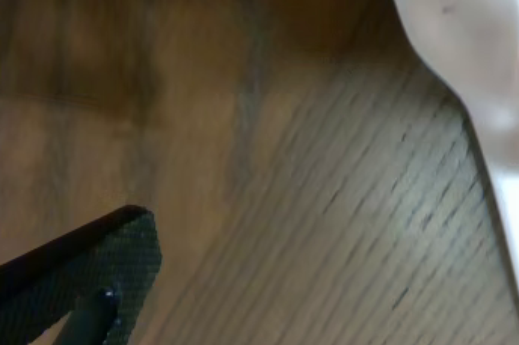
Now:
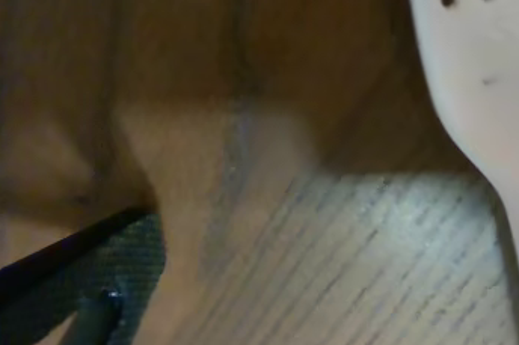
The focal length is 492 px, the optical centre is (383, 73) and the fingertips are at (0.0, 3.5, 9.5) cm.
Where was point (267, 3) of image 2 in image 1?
out of view
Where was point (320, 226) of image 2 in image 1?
[322, 145]
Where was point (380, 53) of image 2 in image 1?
out of view
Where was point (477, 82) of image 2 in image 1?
[438, 10]
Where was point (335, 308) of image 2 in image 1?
[339, 217]
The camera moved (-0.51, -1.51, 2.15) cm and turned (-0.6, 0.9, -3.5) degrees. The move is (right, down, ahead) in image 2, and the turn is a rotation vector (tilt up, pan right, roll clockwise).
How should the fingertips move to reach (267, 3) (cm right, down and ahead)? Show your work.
Match in image 1: out of view, so can't triangulate
Depth by eye ≈ 8.1 cm
Right of the camera = (x - centre x) * depth / focal length = (267 - 383) * 8.1 / 492 = -1.9 cm
Down from the camera = (y - centre y) * depth / focal length = (3 - 73) * 8.1 / 492 = -1.2 cm
From the fingertips = (right, down, depth) - fingertips = (-1.9, -1.2, 8.1) - (0.0, 3.5, 9.5) = (-1.9, -4.7, -1.4) cm
Would closing now pinch that exact spot? no
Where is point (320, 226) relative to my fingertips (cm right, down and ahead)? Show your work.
Match in image 1: (322, 145)
Lens distortion: small
With the camera's turn undone = (322, 145) rotated by (0.6, -0.9, 3.5) degrees = (310, 136)
Shift in y = 136 - 226 = -90 px
Pixels from centre = 136 - 73 = 63 px
Depth = (focal length * move down - pixels from centre * move ahead) / shift = (492 * (-1.51) - 63 * 2.15) / (-90) = (-742.92 - 135.45) / (-90) = -878.37 / (-90) = 9.8 cm
Right of the camera = (x - centre x) * depth / focal length = (320 - 383) * 9.8 / 492 = -1.3 cm
Down from the camera = (y - centre y) * depth / focal length = (226 - 73) * 9.8 / 492 = 3.0 cm
From the fingertips = (right, down, depth) - fingertips = (-1.3, 3.0, 9.8) - (0.0, 3.5, 9.5) = (-1.3, -0.5, 0.3) cm
Would closing now pinch that exact spot? yes
